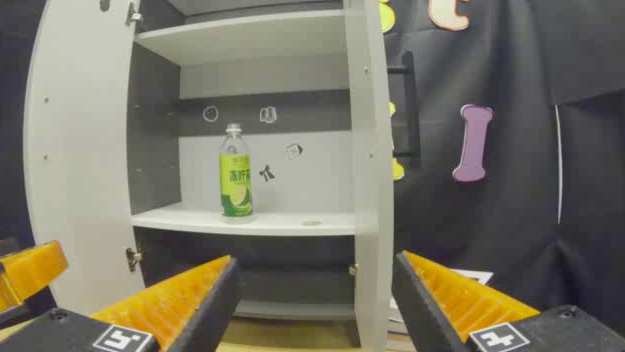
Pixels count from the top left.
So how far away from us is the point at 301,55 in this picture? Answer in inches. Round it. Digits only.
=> 31
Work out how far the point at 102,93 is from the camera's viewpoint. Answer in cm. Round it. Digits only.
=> 49
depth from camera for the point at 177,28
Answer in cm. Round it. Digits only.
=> 56
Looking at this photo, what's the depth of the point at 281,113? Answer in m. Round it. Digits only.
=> 0.82
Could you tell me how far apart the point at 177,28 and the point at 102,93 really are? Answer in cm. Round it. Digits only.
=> 22
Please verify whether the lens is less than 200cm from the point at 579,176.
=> yes
